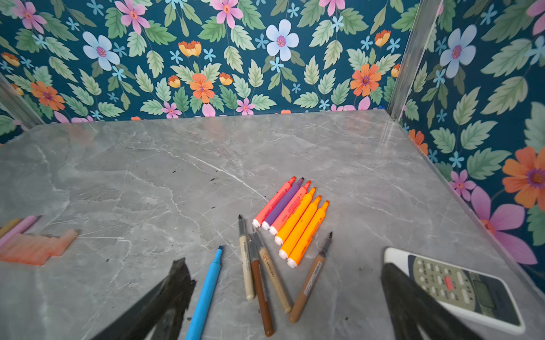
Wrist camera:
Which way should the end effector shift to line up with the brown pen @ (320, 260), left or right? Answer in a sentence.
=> Aligning the TCP with the brown pen @ (320, 260) requires a shift to the right.
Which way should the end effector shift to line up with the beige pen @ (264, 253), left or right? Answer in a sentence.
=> Aligning the TCP with the beige pen @ (264, 253) requires a shift to the left.
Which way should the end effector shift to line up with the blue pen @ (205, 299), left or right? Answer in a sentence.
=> Aligning the TCP with the blue pen @ (205, 299) requires a shift to the left.
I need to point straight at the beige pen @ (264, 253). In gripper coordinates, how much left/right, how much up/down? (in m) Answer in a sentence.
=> The alignment correction needed for the beige pen @ (264, 253) in the end effector's frame is 0.026 m to the left and 0.143 m down.
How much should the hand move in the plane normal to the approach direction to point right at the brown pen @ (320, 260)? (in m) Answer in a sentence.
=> The sideways and vertical offset from the gripper's axis to the brown pen @ (320, 260) is 0.054 m to the right and 0.140 m down.
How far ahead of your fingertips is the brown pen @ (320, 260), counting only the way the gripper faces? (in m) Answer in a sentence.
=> The gripper's remaining advance to be level with the brown pen @ (320, 260) is 0.121 m.
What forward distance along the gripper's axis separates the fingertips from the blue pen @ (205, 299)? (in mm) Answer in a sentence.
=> Only counting the approach direction, the blue pen @ (205, 299) is forward of the fingertip plane by 80 mm.
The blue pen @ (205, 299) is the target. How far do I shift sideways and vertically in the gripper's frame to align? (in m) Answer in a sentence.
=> The alignment correction needed for the blue pen @ (205, 299) in the gripper's frame is 0.096 m to the left and 0.158 m down.
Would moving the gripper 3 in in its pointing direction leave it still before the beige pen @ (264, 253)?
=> Yes
